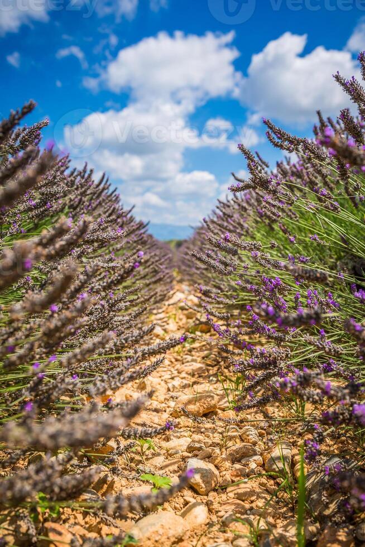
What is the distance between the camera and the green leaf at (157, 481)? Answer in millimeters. about 677mm
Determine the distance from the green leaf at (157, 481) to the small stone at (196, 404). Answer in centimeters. about 33.8cm
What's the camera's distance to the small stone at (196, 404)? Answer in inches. about 39.5in
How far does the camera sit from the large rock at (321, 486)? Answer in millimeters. about 651mm
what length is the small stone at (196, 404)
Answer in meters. about 0.122m
